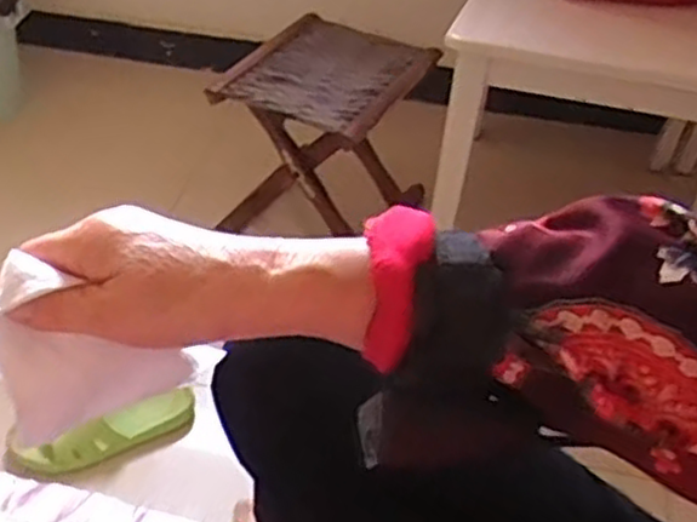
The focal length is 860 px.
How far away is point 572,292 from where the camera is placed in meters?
0.34

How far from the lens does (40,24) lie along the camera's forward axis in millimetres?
1695

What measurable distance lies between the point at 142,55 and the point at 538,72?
3.127ft

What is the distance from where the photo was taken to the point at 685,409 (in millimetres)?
349

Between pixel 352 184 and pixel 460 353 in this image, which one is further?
pixel 352 184

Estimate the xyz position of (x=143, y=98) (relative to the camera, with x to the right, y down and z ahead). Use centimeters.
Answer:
(-42.3, -33.6, 171.5)

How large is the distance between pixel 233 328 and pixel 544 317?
12.5cm

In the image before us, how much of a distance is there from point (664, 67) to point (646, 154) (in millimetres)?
561

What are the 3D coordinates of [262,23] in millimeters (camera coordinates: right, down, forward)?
(-193, -529, 1862)

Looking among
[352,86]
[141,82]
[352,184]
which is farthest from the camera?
[141,82]

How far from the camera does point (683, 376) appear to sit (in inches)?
13.67

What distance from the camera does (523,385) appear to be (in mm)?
363

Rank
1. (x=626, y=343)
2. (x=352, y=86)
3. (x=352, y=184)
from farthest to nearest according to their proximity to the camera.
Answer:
(x=352, y=184) > (x=352, y=86) > (x=626, y=343)

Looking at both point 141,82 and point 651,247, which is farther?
point 141,82

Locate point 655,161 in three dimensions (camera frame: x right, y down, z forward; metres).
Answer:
(0.555, -0.185, 1.607)

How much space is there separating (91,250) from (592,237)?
0.21 m

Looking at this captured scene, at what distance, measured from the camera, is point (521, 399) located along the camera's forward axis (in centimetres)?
36.8

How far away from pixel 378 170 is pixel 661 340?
1.08 metres

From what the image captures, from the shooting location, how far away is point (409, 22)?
1742 mm

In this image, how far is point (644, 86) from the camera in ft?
3.56

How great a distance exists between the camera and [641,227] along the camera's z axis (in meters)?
0.36

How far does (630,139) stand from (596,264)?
1333mm

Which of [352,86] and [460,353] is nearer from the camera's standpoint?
[460,353]
